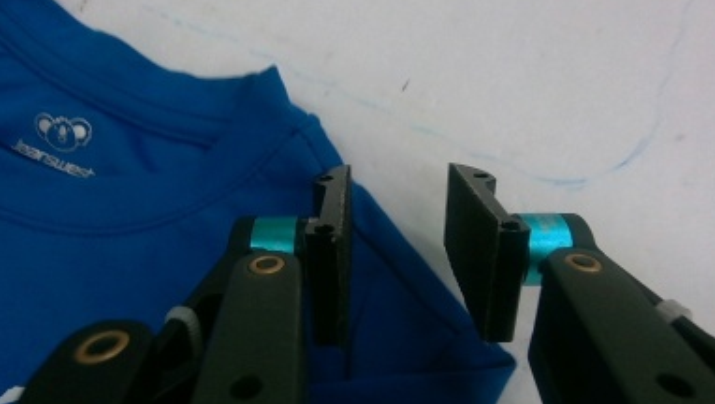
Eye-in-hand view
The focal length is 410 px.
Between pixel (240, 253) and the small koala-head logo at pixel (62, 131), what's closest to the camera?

pixel (240, 253)

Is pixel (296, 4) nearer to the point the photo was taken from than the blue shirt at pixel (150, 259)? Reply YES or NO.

NO

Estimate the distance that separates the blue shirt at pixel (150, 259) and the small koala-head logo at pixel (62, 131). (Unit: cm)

5.5 cm

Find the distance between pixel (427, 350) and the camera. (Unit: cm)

9.0 cm

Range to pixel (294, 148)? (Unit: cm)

10.4 cm

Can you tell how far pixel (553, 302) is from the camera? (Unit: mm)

65 mm

